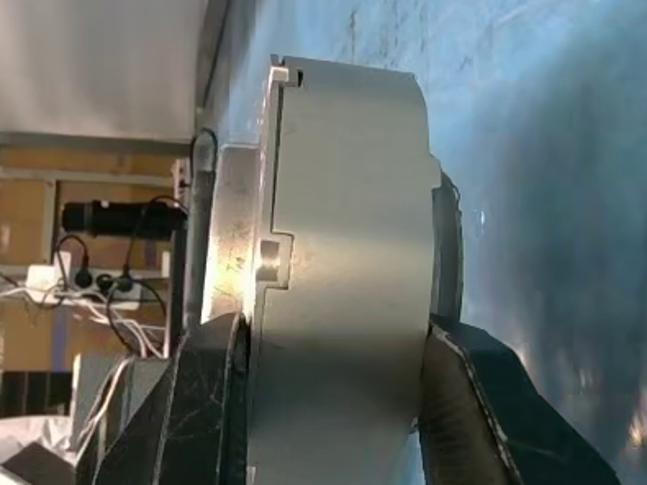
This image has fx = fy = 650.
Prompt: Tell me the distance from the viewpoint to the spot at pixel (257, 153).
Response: That's 10.9 cm.

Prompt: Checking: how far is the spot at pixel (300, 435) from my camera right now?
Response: Its depth is about 9.3 cm.

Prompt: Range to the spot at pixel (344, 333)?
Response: About 8.8 cm.

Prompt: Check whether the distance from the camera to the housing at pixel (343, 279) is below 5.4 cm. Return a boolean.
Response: false

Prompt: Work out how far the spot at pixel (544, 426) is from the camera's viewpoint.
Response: The spot at pixel (544, 426) sits about 7.1 cm away.

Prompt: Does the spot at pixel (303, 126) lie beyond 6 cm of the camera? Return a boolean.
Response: true

